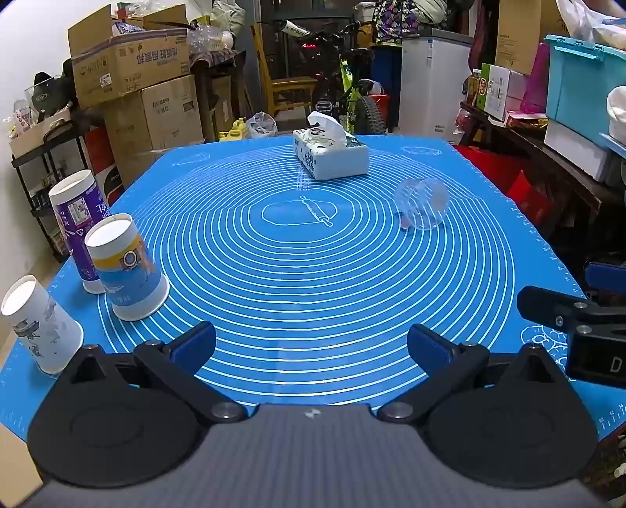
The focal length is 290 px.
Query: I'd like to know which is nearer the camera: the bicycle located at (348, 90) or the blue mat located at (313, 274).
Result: the blue mat
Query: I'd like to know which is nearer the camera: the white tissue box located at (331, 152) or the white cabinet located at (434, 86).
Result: the white tissue box
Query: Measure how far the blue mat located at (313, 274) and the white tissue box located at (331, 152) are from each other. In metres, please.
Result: 0.219 metres
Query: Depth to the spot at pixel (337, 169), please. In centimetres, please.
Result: 43.9 centimetres
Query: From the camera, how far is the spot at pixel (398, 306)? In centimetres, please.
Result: 25.1 centimetres
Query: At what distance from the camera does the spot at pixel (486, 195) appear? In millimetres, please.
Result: 413 millimetres
